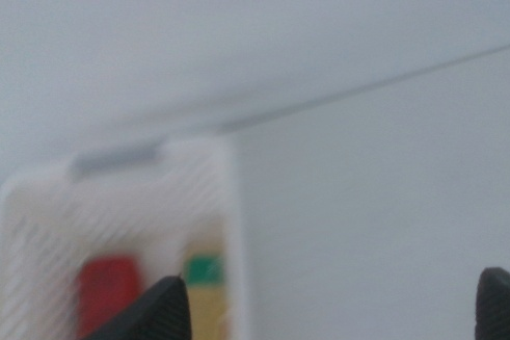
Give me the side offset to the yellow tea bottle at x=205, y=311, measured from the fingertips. 107mm left to line up with the yellow tea bottle at x=205, y=311.
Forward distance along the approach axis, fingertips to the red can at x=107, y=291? Around 270mm to go.
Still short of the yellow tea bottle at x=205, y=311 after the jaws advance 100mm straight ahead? Yes
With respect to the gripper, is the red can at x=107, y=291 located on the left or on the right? I'm going with left.
